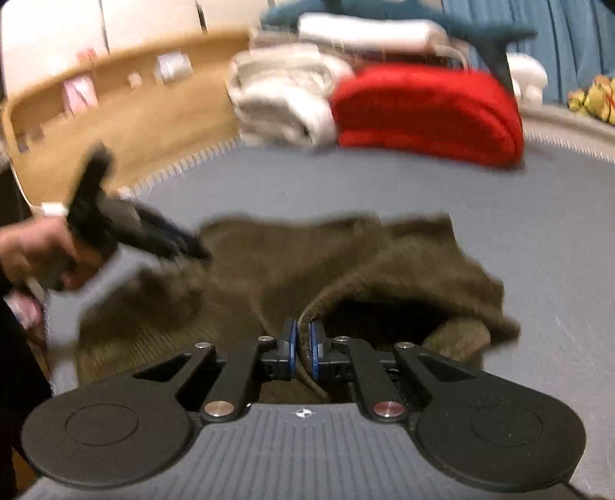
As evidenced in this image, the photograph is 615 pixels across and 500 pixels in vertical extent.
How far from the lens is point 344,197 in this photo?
613mm

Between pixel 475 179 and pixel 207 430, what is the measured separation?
2.384ft

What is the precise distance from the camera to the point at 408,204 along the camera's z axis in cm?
53.4

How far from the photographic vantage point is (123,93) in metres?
0.836

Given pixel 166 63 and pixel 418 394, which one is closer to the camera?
pixel 418 394

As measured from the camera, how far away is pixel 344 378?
0.088 m

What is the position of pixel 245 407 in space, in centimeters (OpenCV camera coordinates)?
(-1.4, 3.4, 5.9)

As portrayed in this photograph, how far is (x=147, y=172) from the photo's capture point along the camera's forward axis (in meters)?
1.042

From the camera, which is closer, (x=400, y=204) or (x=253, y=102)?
(x=400, y=204)

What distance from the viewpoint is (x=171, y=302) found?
15.02 inches

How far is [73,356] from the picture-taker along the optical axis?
339 mm

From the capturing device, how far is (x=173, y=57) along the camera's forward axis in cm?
91.2

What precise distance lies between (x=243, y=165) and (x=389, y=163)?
1.724ft

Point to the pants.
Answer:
(384, 269)

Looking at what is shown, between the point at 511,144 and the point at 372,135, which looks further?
the point at 372,135

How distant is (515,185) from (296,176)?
1.891 feet

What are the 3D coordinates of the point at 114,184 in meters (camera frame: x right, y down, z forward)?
(-0.764, -0.301, 0.949)

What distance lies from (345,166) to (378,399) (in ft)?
2.588
